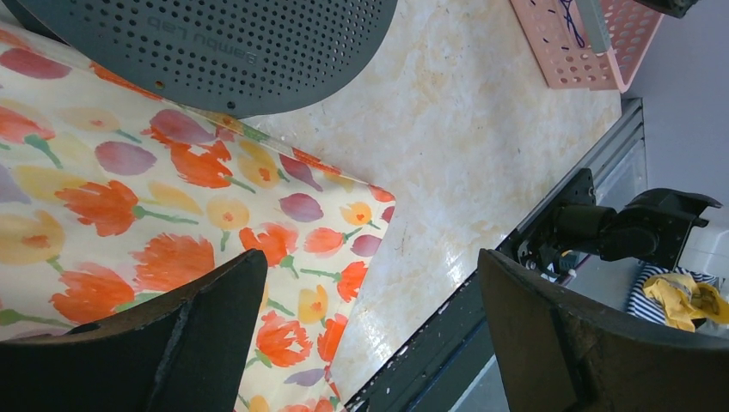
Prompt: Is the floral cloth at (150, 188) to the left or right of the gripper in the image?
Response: Left.

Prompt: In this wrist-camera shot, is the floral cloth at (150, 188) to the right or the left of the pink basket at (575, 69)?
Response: Left.

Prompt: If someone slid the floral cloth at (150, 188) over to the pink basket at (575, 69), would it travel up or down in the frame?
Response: Up.

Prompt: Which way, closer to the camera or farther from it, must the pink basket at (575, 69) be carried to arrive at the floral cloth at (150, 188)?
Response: Closer.

